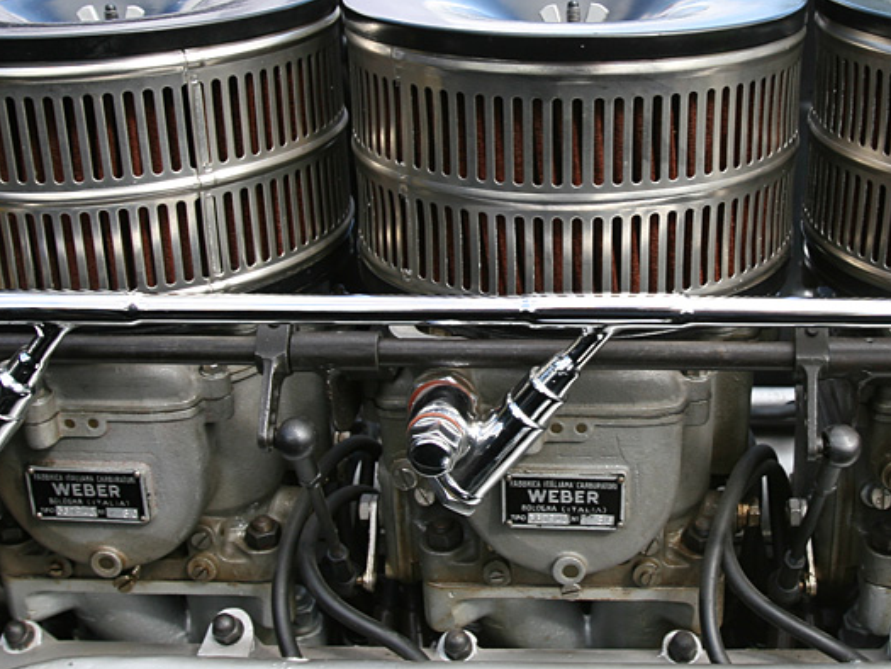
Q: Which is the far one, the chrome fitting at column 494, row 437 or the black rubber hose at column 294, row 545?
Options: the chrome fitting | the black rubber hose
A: the black rubber hose
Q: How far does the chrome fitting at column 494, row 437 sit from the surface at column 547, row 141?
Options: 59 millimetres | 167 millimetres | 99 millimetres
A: 99 millimetres
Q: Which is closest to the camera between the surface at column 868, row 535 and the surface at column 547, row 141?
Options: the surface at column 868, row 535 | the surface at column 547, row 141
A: the surface at column 547, row 141
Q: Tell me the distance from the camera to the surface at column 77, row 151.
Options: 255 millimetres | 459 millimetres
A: 459 millimetres
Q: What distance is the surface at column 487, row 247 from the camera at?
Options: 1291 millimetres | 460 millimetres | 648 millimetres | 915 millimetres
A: 460 millimetres
